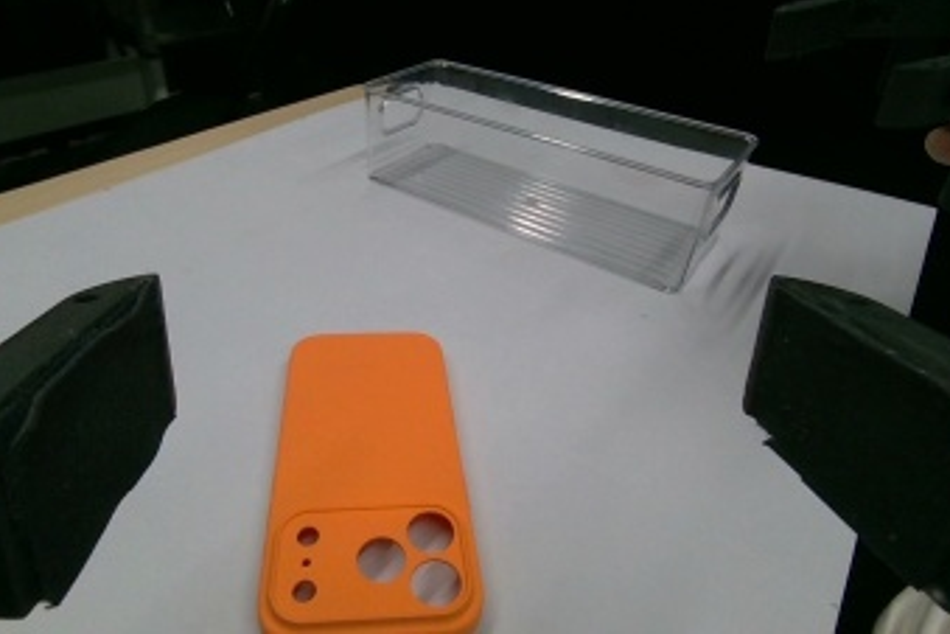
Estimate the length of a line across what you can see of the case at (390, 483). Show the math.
Physical size ≈ 7.5 cm
Edge pixels: (273, 483), (466, 483)
Apparent size = 466 - 273 = 193 px
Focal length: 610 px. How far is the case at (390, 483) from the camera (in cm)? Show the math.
Depth = focal length * physical size / apparent size = 610 * 7.5 / 193 = 23.7 cm
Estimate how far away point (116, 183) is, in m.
0.469
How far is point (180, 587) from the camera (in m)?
0.213
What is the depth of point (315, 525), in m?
0.219
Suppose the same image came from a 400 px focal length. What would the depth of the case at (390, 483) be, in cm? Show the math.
Depth = focal length * physical size / apparent size = 400 * 7.5 / 193 = 15.5 cm
